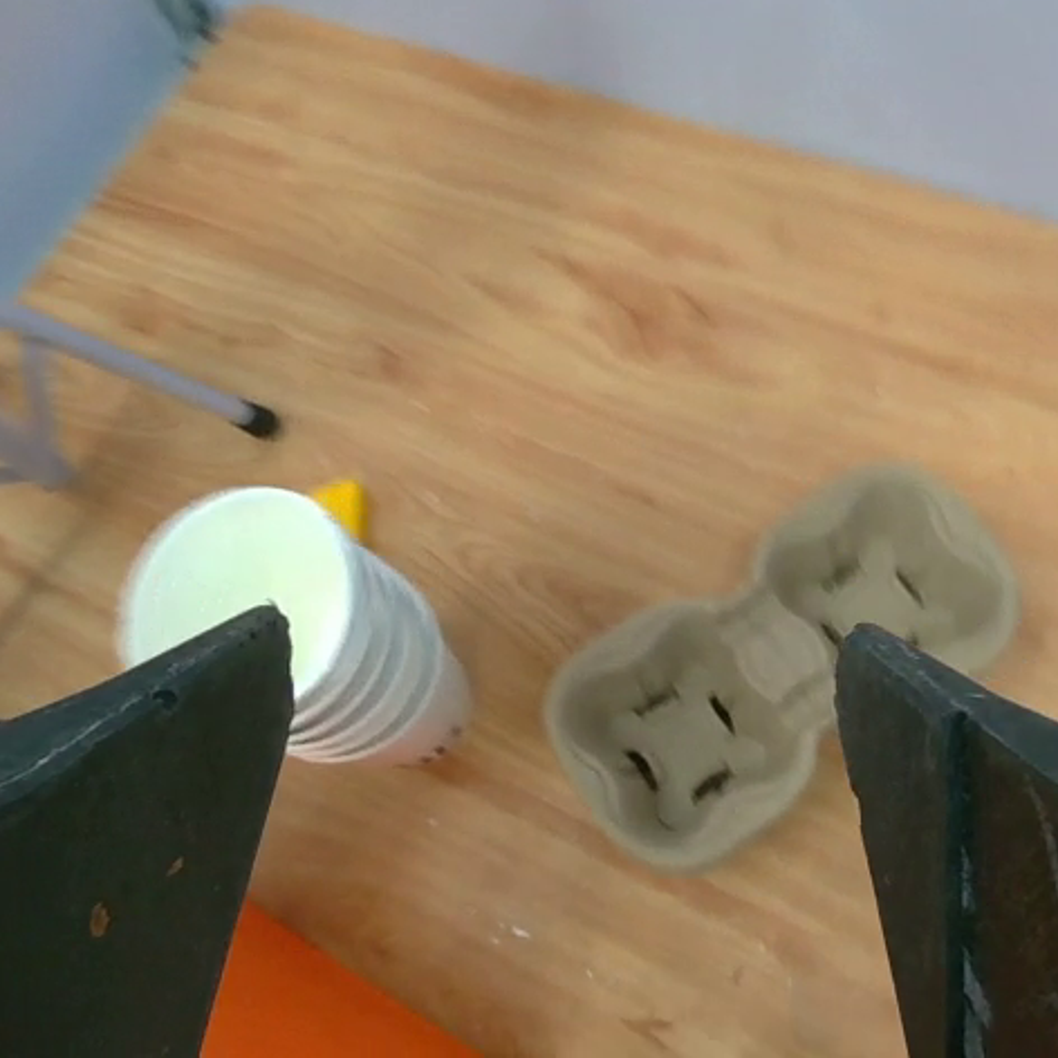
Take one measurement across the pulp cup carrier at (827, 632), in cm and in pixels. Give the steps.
True size ~ 21.7 cm
Endpoints: (583, 800), (982, 526)
Size in the image = sqrt((982 - 583)**2 + (800 - 526)**2) = 484 px
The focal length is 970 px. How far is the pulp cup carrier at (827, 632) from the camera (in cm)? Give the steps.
Distance = focal length * true size / size in the image = 970 * 21.7 / 484 = 43.5 cm
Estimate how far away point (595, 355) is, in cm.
58.8
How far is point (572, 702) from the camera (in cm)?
43.1
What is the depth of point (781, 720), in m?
0.422
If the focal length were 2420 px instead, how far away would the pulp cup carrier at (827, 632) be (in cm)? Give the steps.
Distance = focal length * true size / size in the image = 2420 * 21.7 / 484 = 108.5 cm
